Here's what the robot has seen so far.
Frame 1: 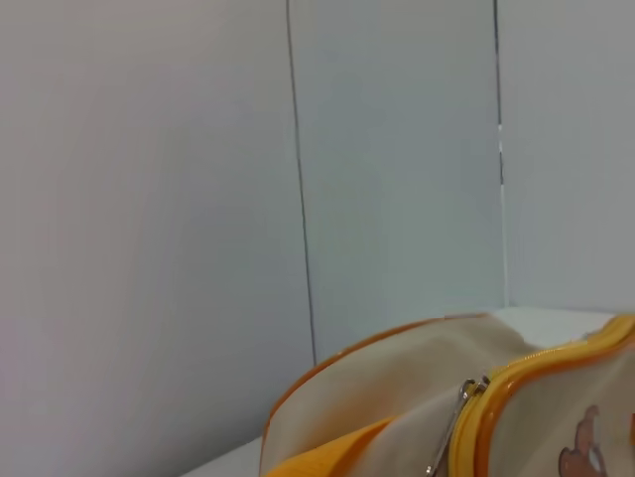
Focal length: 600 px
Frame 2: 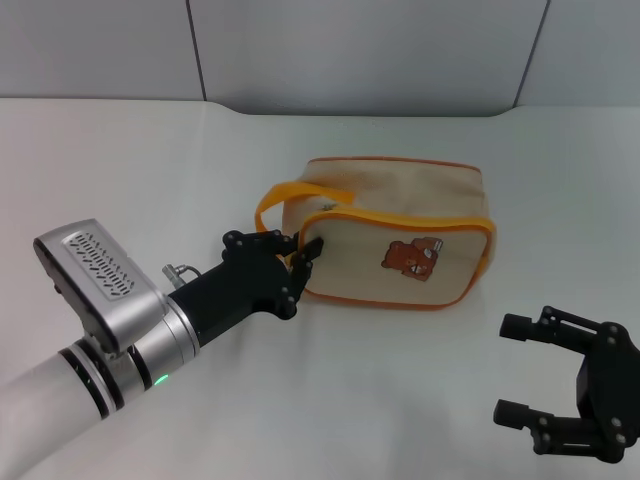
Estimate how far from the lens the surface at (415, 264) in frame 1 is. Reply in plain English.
Its depth is about 69.0 centimetres.
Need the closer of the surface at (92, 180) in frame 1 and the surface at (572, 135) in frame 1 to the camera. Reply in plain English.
It's the surface at (92, 180) in frame 1.
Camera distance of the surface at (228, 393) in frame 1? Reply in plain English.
Roughly 49.5 centimetres.
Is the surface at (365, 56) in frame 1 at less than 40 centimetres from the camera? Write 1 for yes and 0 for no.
0
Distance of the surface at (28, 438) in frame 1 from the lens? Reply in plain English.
Estimated at 38.0 centimetres.
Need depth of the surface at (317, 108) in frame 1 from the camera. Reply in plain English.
I'd estimate 57.6 centimetres.
